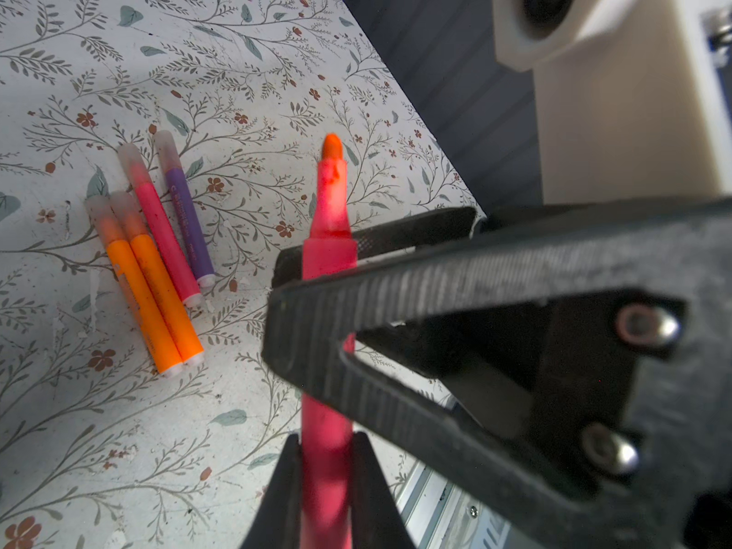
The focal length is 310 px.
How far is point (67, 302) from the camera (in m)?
0.204
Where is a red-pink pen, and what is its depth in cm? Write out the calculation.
Position in the image: (182, 277)
Endpoints: (123, 144), (195, 306)
Size in the image = √((195 − 123)² + (306 − 144)²) = 177 px
Physical size ≈ 13.9 cm
Depth = focal length × physical size ÷ size in the image = 310 × 13.9 ÷ 177 = 24.3 cm
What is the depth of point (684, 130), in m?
0.071
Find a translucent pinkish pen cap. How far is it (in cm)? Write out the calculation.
Position in the image: (97, 204)
Endpoints: (93, 195), (113, 241)
Size in the image = √((113 − 93)² + (241 − 195)²) = 50 px
Physical size ≈ 3.4 cm
Depth = focal length × physical size ÷ size in the image = 310 × 3.4 ÷ 50 = 21.1 cm
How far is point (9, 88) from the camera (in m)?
0.228
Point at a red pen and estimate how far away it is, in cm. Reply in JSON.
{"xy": [329, 246], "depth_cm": 7.6}
